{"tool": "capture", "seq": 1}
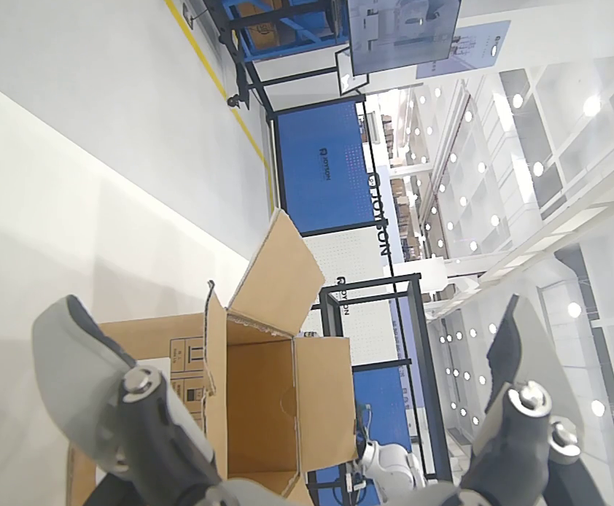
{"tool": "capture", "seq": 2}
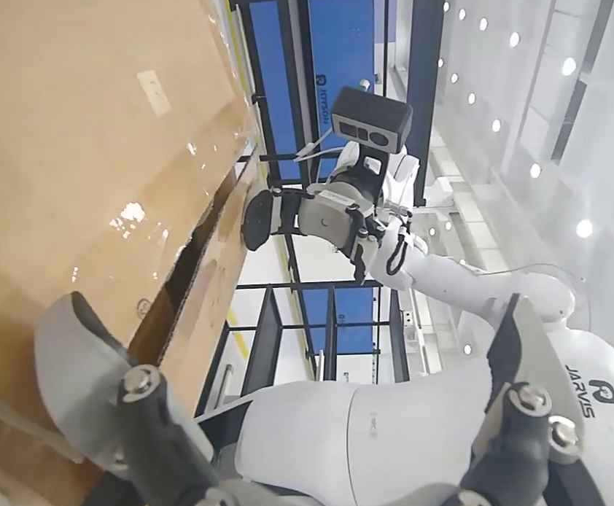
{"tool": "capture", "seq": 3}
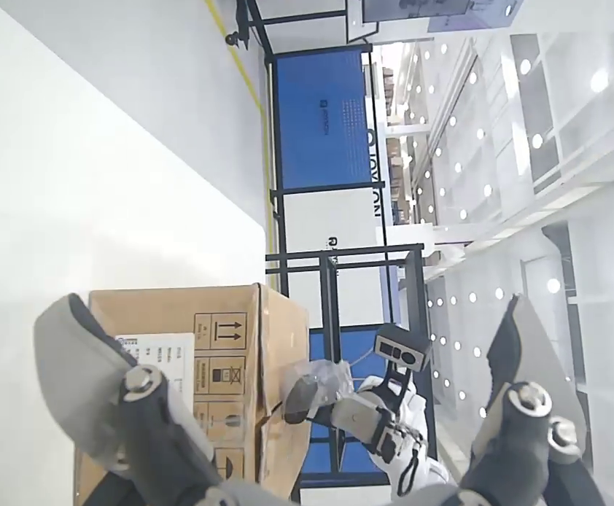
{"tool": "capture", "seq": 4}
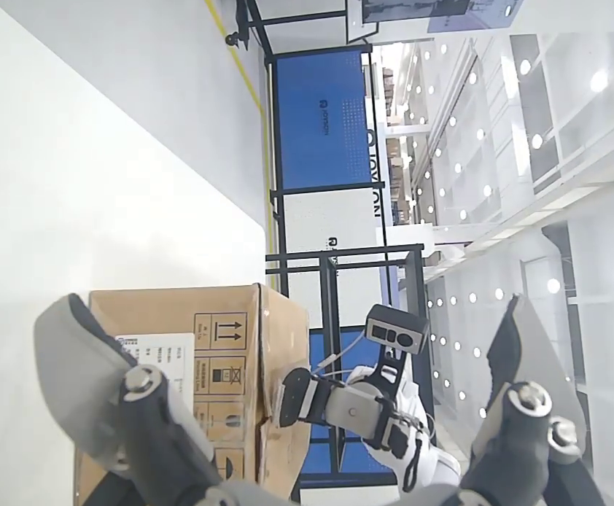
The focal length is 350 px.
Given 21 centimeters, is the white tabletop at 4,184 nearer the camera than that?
no
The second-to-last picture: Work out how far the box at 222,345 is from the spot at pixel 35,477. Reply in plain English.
It comes to 17 centimeters.
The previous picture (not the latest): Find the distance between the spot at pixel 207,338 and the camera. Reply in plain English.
Roughly 32 centimeters.
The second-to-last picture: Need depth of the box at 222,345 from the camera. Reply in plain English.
Maybe 32 centimeters.
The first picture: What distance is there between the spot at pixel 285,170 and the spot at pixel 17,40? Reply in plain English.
Best guess: 283 centimeters.
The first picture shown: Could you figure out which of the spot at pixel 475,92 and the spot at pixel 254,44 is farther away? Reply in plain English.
Farther: the spot at pixel 475,92
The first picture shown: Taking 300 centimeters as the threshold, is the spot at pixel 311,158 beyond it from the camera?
yes
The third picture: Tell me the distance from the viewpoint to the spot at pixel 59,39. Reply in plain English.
Approximately 114 centimeters.
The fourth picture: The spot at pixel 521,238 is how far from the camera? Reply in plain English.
Close to 550 centimeters.
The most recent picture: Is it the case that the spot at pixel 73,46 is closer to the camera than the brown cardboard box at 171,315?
no
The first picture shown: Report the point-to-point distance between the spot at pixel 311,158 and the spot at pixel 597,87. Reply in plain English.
Straight line: 382 centimeters.
